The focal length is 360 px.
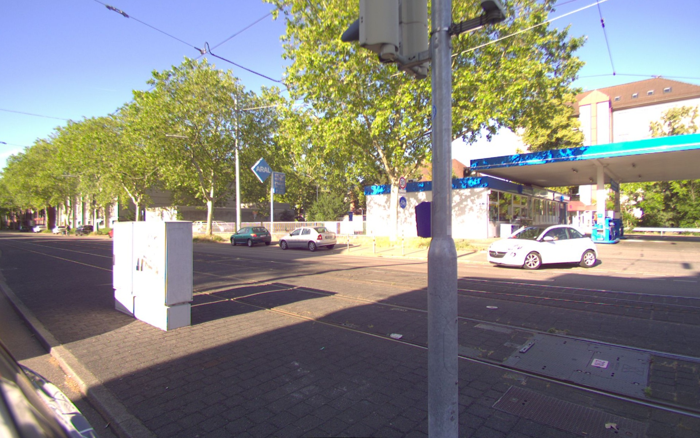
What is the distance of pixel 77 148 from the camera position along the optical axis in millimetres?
41342

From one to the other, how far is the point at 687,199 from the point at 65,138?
78.5 metres

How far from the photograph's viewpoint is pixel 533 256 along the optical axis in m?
11.7

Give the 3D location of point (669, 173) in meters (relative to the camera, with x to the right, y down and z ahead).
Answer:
(22.61, -3.00, 25.31)

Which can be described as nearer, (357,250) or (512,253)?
(512,253)

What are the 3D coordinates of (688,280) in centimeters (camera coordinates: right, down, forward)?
(847, 151, 897)

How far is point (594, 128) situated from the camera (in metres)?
49.4

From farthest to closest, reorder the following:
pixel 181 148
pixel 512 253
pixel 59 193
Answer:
pixel 59 193 > pixel 181 148 > pixel 512 253

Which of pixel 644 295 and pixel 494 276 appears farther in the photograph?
pixel 494 276

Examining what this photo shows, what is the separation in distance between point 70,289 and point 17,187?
67.8 m

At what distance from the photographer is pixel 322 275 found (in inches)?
382

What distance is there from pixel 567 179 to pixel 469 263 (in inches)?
754

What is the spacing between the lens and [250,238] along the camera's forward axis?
25566 millimetres

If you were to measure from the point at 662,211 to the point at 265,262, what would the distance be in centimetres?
4956

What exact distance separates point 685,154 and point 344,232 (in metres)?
19.1

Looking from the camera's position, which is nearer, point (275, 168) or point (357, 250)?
point (357, 250)

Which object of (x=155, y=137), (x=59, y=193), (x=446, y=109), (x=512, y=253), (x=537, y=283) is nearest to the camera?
(x=446, y=109)

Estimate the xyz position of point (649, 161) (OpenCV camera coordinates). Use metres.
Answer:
(17.12, -3.07, 20.39)

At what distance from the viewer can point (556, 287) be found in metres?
7.59

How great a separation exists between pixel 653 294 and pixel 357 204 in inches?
2568

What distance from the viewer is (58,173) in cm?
5301

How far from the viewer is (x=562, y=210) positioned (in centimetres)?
4182

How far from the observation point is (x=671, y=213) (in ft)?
137
